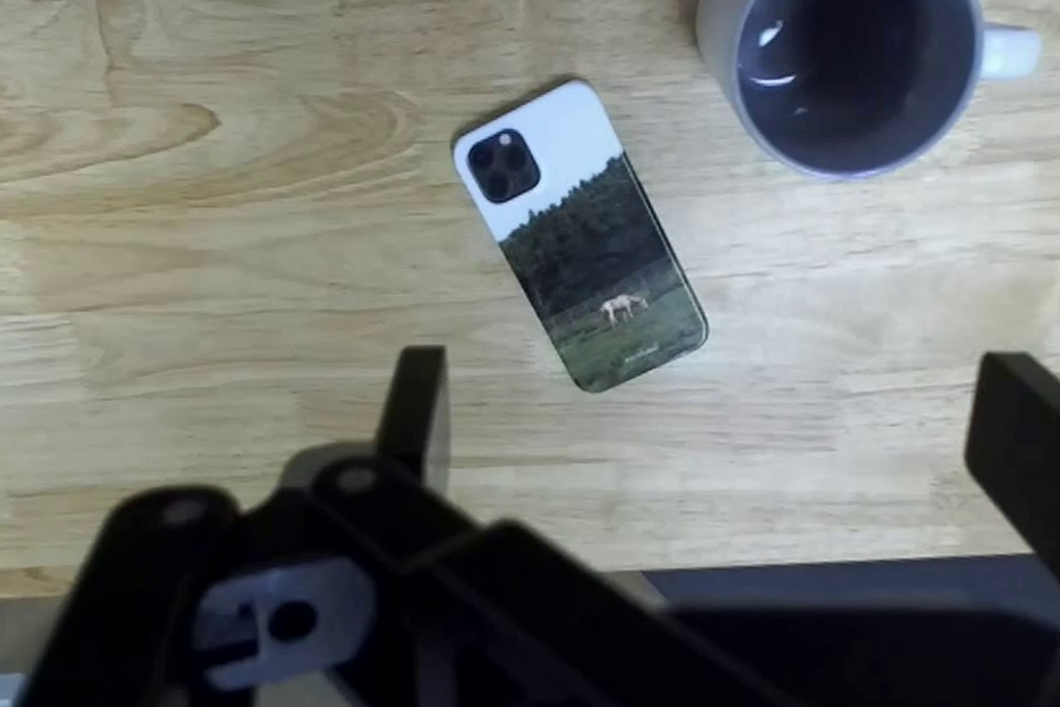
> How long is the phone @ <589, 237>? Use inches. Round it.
6 inches
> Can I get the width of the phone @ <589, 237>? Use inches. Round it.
3 inches
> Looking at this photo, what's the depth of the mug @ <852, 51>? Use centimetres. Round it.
43 centimetres
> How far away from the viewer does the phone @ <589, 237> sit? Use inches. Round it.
19 inches
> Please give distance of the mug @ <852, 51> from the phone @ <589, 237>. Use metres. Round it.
0.15 metres
